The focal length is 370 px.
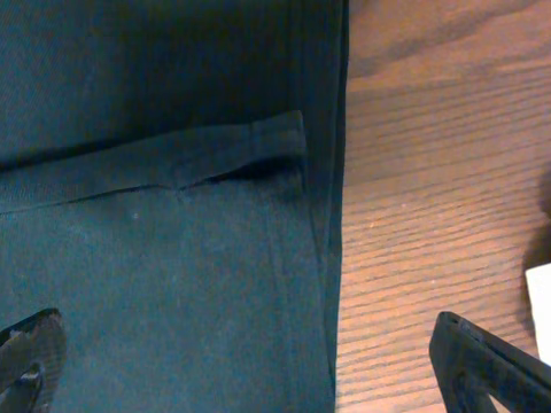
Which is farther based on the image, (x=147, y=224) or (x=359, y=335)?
(x=359, y=335)

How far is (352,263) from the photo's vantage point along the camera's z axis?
165mm

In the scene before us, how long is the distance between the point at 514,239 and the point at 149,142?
0.17 meters

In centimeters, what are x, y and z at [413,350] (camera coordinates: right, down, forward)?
(6.4, 6.7, 17.8)

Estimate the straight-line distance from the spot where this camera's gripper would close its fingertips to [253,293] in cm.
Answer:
6.3

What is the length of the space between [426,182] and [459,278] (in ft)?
0.16

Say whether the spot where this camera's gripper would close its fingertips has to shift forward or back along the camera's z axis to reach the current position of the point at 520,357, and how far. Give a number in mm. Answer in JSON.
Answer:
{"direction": "back", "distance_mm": 22}

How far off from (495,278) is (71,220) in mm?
186

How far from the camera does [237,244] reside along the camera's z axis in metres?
0.15

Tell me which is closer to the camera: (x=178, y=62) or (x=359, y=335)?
(x=178, y=62)

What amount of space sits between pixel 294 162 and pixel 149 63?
6.7cm

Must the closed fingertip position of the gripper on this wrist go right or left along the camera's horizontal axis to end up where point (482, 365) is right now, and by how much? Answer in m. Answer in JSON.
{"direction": "right", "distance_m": 0.050}

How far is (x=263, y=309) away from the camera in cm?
15.9

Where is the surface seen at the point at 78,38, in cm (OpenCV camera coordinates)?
(-7.3, -6.2, 13.1)

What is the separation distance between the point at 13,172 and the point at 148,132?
5.4 cm

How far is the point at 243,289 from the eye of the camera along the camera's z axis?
0.16 meters

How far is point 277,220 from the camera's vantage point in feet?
0.51

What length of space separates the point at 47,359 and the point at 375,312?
132 millimetres

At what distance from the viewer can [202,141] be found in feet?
0.47

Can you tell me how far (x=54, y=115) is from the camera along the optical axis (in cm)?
13.4

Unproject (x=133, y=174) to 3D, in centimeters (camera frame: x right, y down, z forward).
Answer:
(-5.5, -1.2, 14.2)

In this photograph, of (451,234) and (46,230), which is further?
(451,234)

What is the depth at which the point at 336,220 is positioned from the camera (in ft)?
0.53

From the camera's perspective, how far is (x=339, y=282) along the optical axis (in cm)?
16.4

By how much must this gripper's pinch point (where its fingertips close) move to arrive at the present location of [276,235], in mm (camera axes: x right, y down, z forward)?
(8, -22, 60)
